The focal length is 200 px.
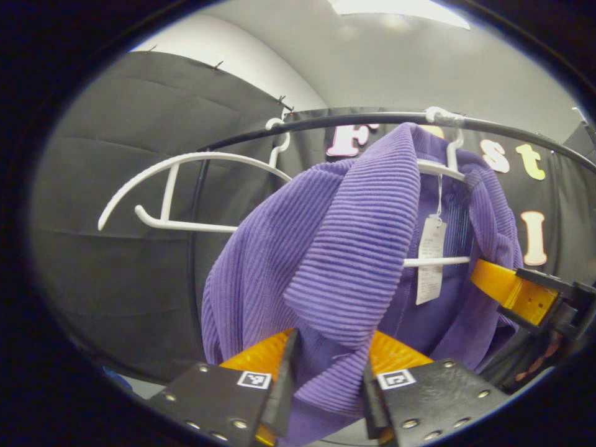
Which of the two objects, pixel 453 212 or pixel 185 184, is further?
pixel 185 184

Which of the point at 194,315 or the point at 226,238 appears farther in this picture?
the point at 226,238

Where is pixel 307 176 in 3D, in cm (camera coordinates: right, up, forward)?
(0.6, 3.3, 12.0)

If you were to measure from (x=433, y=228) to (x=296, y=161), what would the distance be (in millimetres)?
1002

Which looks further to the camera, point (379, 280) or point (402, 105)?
point (402, 105)

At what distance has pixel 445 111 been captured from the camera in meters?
0.152

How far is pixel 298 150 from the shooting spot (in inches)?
42.46

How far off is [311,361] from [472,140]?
3.601 feet

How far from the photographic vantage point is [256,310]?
0.108 meters

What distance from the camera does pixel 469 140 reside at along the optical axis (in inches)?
23.26

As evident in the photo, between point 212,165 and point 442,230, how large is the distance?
97.5 cm

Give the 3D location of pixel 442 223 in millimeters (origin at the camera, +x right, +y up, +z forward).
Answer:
(155, 0, 172)

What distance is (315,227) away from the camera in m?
0.116

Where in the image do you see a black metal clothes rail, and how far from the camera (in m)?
(357,118), 0.213 m

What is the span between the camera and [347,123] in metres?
0.226

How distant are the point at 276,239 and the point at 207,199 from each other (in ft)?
2.891

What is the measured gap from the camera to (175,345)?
690mm

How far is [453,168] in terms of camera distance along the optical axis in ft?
0.499
